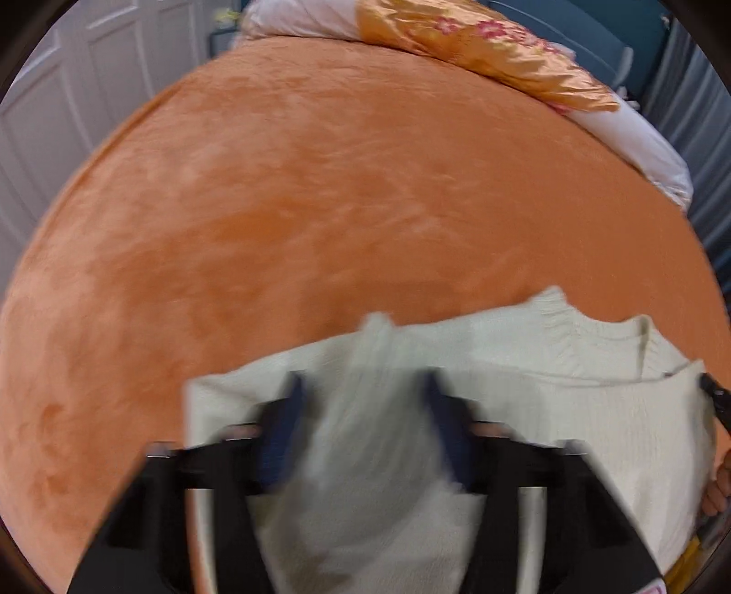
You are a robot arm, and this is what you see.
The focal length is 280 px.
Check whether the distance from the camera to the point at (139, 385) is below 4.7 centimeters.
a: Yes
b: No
b
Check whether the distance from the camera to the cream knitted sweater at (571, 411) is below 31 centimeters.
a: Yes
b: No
a
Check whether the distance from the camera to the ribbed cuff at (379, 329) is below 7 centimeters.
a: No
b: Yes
a
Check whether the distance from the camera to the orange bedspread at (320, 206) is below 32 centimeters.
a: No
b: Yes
b
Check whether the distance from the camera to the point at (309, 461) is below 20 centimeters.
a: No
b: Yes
b
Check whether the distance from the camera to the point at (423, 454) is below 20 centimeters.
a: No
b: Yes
b
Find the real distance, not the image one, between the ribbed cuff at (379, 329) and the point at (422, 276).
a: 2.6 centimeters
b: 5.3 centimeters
b
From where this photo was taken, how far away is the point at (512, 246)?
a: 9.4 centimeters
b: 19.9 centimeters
b
